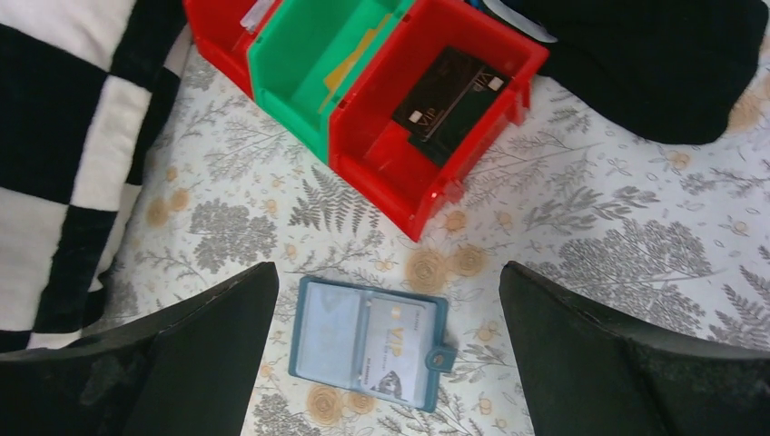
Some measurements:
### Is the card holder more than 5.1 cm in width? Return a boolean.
true

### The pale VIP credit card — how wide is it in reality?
5.8 cm

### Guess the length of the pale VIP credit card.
8.7 cm

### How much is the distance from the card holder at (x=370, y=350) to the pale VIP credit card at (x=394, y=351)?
2.5 cm

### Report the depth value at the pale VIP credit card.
36.5 cm

